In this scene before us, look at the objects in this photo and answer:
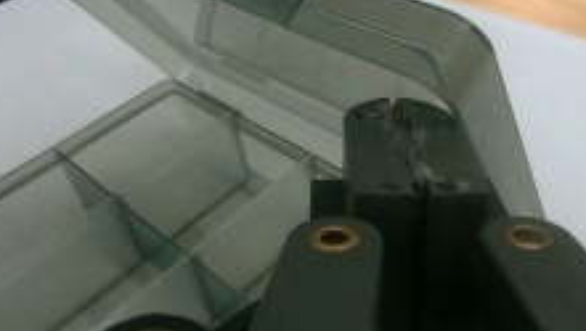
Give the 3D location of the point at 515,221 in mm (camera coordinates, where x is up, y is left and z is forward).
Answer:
(-8, -31, 77)

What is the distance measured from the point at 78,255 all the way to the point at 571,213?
0.210 metres

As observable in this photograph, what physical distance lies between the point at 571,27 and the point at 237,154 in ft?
0.887

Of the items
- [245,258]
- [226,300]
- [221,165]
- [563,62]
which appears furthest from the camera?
[563,62]

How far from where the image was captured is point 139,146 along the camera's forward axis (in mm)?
279

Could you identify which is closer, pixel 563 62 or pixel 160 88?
pixel 160 88

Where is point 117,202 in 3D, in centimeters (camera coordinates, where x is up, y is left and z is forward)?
(-1.4, 6.7, 23.3)

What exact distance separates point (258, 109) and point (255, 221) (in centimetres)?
5.5

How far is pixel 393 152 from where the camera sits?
0.303 feet

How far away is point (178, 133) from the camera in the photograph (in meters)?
0.285

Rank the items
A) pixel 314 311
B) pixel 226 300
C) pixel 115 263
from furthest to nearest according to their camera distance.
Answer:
1. pixel 115 263
2. pixel 226 300
3. pixel 314 311

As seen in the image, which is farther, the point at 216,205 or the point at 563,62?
the point at 563,62

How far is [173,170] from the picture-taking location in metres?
0.252

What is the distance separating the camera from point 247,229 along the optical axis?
0.224 meters

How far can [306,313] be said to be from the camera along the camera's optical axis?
6.2cm

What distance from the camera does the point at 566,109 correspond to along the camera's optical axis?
11.78 inches

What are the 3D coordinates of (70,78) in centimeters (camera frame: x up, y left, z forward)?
(5.6, 14.2, 38.5)

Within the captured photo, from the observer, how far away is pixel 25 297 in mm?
228

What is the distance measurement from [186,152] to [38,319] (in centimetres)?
8.7

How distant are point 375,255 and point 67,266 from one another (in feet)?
0.631

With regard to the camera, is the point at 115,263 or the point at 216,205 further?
the point at 216,205

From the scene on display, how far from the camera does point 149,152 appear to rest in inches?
10.99
